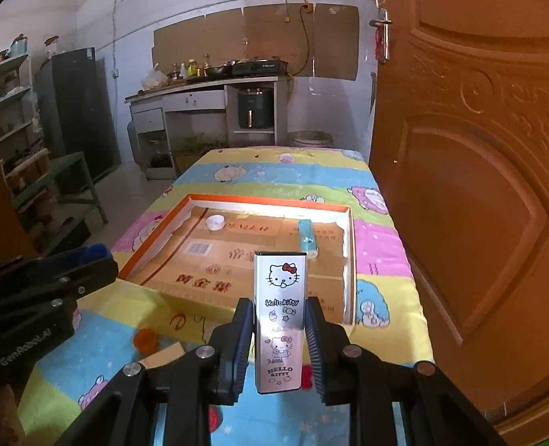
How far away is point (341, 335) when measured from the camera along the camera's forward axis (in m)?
0.082

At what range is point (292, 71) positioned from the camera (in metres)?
1.672

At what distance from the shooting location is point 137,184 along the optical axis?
6.299 ft

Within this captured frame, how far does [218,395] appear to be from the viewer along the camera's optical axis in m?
0.057

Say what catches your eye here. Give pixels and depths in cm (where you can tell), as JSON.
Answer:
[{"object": "dark fridge", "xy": [75, 110]}, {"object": "box", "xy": [352, 266], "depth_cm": 28.9}, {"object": "green stool", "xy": [92, 185], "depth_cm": 126.1}, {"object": "upright white Hello Kitty case", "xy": [280, 322], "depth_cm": 11.1}]

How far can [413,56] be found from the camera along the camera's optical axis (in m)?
0.455

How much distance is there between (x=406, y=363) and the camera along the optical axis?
201mm

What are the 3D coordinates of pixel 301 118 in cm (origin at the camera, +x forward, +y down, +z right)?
(187.5, -86.1, 21.7)

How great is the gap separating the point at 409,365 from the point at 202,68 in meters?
2.302

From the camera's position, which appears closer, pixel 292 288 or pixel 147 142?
pixel 292 288

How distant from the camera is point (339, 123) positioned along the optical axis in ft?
6.014

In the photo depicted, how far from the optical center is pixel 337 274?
1.018 feet

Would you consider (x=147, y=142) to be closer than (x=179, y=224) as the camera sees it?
No

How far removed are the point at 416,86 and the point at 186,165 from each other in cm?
166.3

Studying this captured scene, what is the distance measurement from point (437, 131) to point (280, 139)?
49.17 inches

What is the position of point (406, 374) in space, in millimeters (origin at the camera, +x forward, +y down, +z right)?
(59, 48, 42)

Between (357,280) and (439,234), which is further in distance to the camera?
(439,234)

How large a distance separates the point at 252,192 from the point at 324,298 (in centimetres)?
29.9
